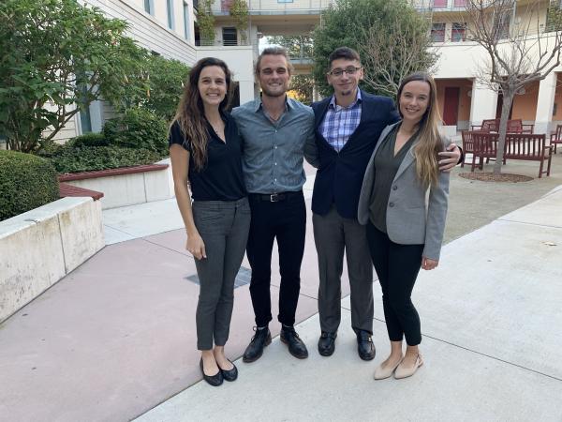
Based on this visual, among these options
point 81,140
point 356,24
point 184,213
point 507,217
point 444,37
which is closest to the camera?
point 184,213

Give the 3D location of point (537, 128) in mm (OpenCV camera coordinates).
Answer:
(12387, -3963, 20766)

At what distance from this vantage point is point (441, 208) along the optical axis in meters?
2.37

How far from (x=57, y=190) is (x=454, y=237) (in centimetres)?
482

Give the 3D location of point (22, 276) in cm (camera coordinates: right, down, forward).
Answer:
(-217, 55, 361)

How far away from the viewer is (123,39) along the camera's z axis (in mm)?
7125

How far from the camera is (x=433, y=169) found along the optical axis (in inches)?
91.3

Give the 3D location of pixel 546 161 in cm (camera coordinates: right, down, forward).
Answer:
(787, -146, 1273)

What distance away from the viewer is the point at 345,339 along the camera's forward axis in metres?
3.11

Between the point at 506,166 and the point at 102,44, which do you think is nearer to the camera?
the point at 102,44

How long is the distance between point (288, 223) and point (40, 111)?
5342mm

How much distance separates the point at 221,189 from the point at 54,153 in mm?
6509

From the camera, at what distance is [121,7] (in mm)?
13266

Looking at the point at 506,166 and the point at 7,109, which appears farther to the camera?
the point at 506,166

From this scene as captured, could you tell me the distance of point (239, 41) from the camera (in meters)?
27.7

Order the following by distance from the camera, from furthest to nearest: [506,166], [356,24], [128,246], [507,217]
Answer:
[356,24] > [506,166] > [507,217] > [128,246]

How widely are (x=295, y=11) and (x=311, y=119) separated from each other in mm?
27371

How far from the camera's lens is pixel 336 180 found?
2.70 metres

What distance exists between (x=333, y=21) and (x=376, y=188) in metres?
17.5

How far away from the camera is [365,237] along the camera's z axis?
9.14 ft

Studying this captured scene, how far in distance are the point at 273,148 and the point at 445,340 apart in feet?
6.02

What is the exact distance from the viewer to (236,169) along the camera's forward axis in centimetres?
252

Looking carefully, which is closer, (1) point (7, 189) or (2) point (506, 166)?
(1) point (7, 189)
